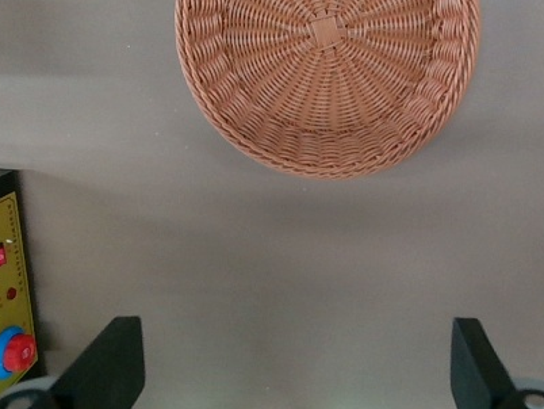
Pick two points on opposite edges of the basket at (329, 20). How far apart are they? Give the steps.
Physical span ~ 28.9 cm
Opposite edges: (176, 21), (479, 21)
Span in pixels = 479 - 176 = 303 px
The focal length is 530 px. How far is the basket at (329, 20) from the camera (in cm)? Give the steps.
Distance from the camera = focal length * physical span / span in pixels = 530 * 28.9 / 303 = 50.6 cm
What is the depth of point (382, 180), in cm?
59.7
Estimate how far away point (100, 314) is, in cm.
66.4
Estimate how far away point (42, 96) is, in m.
0.592
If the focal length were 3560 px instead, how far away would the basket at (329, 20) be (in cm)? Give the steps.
Distance from the camera = focal length * physical span / span in pixels = 3560 * 28.9 / 303 = 339.6 cm
